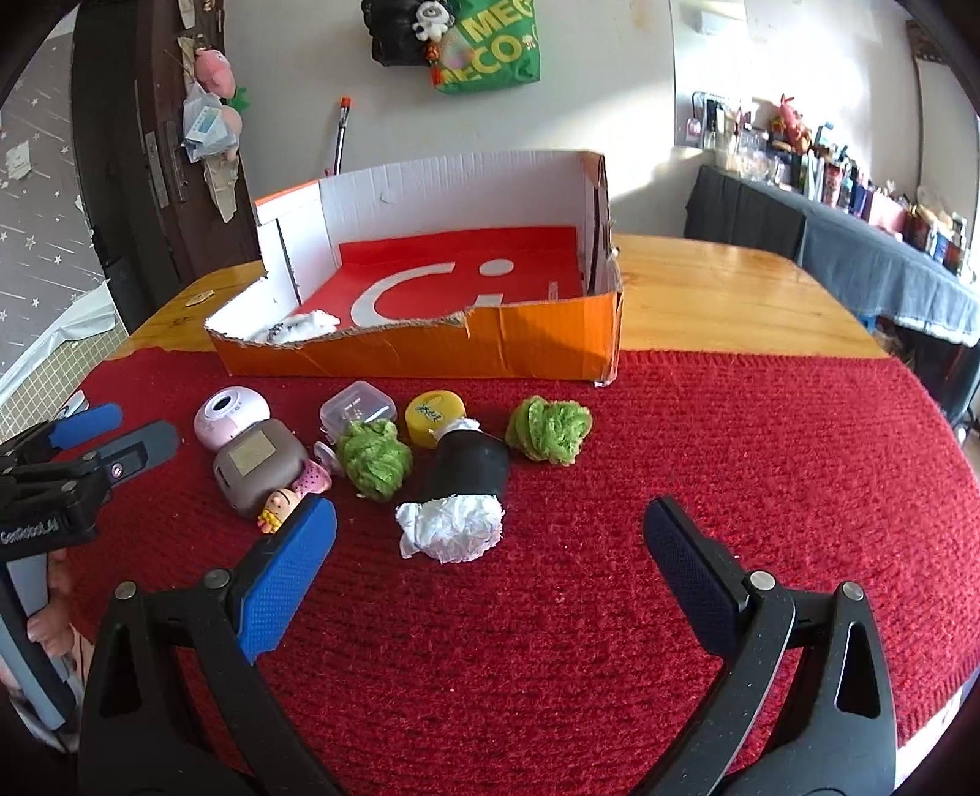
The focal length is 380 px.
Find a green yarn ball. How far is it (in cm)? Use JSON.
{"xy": [542, 429], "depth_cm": 16.7}
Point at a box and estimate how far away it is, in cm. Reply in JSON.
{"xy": [566, 338], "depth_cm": 19.1}
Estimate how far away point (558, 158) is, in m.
0.30
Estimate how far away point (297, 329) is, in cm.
25.4
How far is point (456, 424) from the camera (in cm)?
17.9
